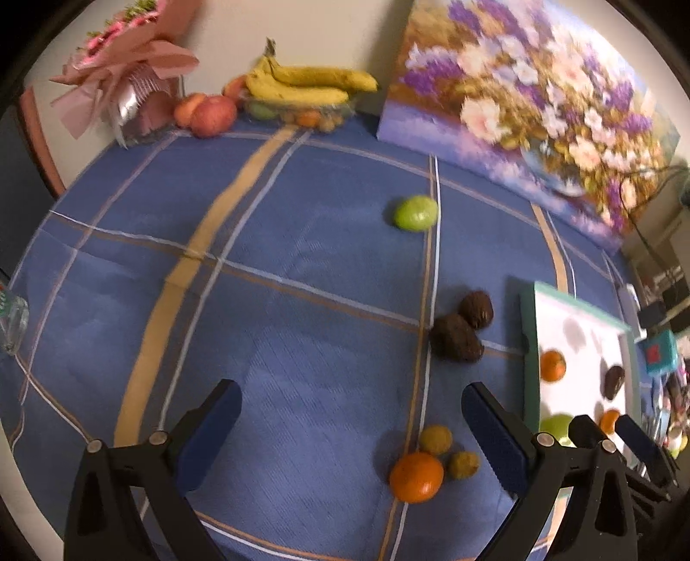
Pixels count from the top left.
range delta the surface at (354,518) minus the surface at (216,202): -0.104 meters
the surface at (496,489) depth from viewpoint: 0.166 meters
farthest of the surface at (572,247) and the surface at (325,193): the surface at (572,247)
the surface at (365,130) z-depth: 0.366 meters
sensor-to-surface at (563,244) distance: 0.329 meters
